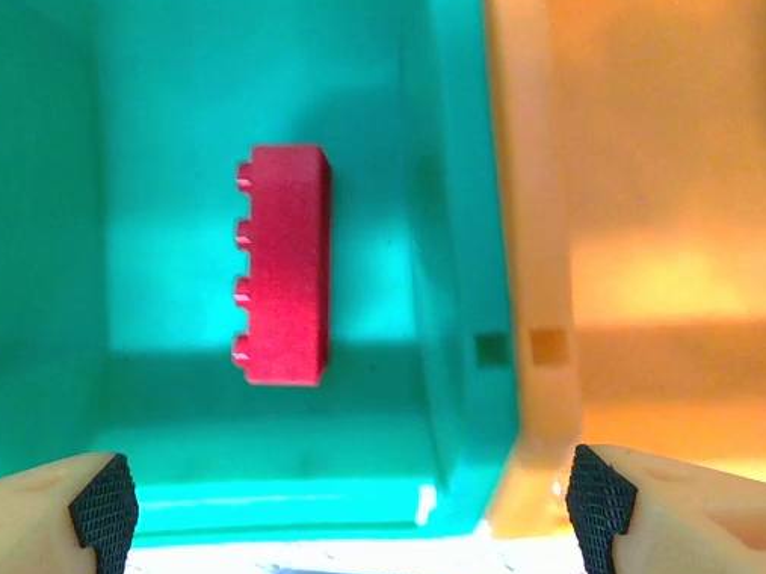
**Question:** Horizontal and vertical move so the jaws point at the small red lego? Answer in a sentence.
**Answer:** The in-plane displacement between the gripper axis and the small red lego amounts to 1.6 cm left and 1.0 cm up.

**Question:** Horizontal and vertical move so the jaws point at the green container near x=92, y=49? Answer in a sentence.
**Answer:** The in-plane displacement between the gripper axis and the green container amounts to 8.2 cm left and 5.1 cm up.

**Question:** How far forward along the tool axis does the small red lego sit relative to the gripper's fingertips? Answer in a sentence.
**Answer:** The forward offset of the small red lego from the gripper's fingertips along the approach axis is 7.2 cm.

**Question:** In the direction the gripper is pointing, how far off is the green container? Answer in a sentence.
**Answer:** The forward offset of the green container from the gripper's fingertips along the approach axis is 13.2 cm.

